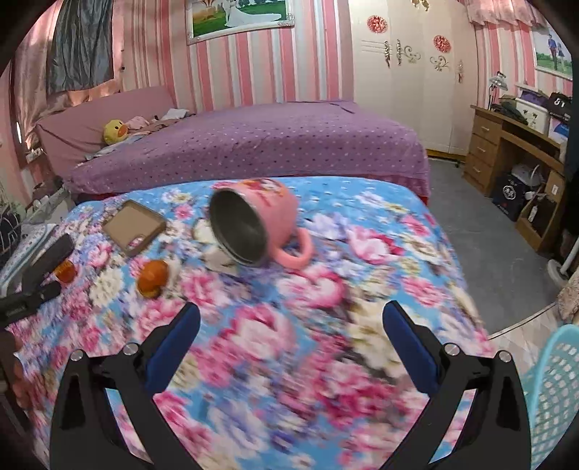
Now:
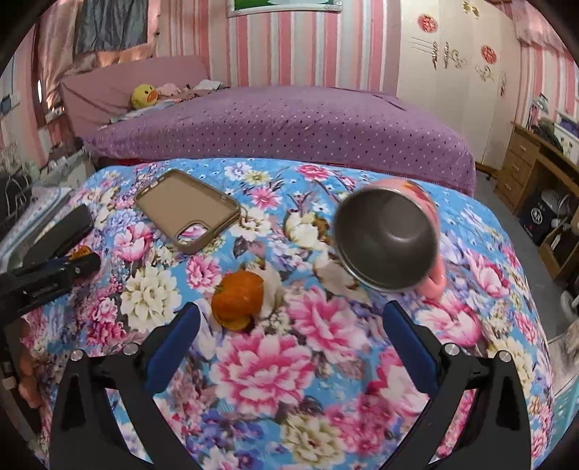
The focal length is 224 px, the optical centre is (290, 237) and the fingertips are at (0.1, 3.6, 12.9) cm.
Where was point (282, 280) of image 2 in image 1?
[181, 264]
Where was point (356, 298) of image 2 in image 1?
[227, 272]
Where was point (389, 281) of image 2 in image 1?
[250, 257]
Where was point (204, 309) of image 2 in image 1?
[136, 288]
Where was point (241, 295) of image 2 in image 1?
[149, 272]
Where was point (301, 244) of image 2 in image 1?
[200, 240]
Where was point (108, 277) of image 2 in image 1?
[83, 279]
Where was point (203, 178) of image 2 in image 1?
[147, 204]
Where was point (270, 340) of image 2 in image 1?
[167, 302]
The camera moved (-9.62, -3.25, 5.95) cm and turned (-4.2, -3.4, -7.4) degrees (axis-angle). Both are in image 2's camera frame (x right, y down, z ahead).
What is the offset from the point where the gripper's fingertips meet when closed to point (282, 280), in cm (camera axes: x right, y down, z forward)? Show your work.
Same point in image 1: (181, 264)
Lens distortion: too large to triangulate
Depth ≈ 16.1 cm
Right of the camera = (x − centre x) × depth / focal length = (282 − 290) × 16.1 / 224 = -0.6 cm
Down from the camera = (y − centre y) × depth / focal length = (280 − 237) × 16.1 / 224 = 3.1 cm
Offset = (right, down, depth) − fingertips = (-0.6, 3.1, 16.1) − (0.1, 3.6, 12.9) = (-0.7, -0.5, 3.2) cm
Between the fingers? no
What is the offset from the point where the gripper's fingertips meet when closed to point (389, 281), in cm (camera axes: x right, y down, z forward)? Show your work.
Same point in image 1: (250, 257)
Lens distortion: small
Without the rotation = (250, 257) rotated by (4.2, 3.4, 7.4) degrees = (263, 236)
Disparity in x = 263 − 389 = -126 px
Pixels from centre = 263 − 290 = -27 px
Depth = (focal length × move right − pixels from centre × move ahead) / disparity = (224 × (-9.62) − (-27) × 5.95) / (-126) = (-2154.88 − (-160.65)) / (-126) = -1994.23 / (-126) = 15.8 cm
Right of the camera ≈ 7.7 cm
Down from the camera ≈ 3.4 cm
Offset = (right, down, depth) − fingertips = (7.7, 3.4, 15.8) − (0.1, 3.6, 12.9) = (7.6, -0.2, 2.9) cm
Between the fingers? no
